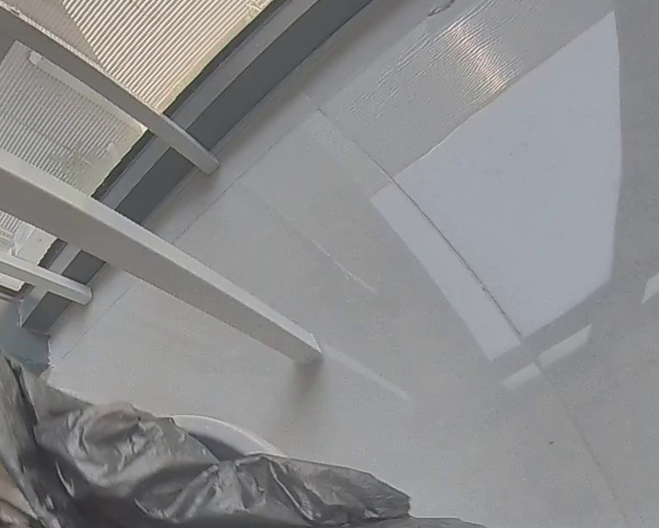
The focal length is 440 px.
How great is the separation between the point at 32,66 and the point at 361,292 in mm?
520

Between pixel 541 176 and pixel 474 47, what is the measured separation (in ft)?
0.659

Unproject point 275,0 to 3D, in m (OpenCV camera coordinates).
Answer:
(-0.059, -0.412, 0.673)

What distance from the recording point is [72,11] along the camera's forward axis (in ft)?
1.762

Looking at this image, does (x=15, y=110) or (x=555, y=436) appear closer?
(x=555, y=436)

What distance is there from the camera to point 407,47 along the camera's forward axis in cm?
58.7

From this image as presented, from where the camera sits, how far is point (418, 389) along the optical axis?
39.6cm

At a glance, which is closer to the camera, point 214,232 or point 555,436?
point 555,436

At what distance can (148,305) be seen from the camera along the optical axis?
24.77 inches

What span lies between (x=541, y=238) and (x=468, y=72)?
22.5cm

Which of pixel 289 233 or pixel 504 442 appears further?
pixel 289 233

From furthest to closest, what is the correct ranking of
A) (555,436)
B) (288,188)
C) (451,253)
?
(288,188) > (451,253) > (555,436)

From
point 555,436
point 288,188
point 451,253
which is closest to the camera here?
point 555,436

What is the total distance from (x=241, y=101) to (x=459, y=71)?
312mm

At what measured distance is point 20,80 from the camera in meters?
0.510

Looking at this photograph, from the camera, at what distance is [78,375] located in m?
0.654

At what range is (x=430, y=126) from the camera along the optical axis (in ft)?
1.695

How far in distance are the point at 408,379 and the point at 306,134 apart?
357 millimetres

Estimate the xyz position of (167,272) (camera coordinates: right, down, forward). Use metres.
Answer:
(-0.107, 0.003, 0.286)

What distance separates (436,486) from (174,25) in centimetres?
69.3

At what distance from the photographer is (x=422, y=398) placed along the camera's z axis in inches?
15.34

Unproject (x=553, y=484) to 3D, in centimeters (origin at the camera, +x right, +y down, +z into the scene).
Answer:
(18.3, 15.4, 31.2)

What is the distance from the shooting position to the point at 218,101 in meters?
0.654
